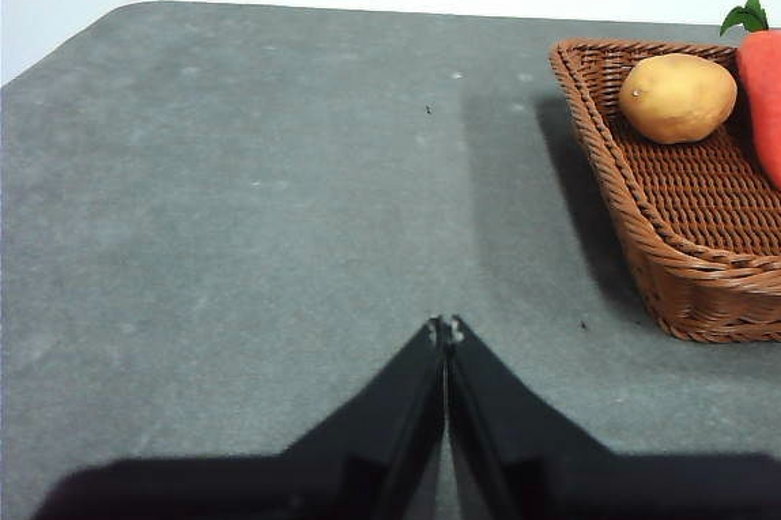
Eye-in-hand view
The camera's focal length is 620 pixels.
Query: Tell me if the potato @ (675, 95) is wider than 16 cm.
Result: no
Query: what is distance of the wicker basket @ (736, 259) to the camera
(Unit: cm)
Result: 24.4 cm
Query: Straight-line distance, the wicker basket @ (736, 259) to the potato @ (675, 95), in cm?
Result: 19.5 cm
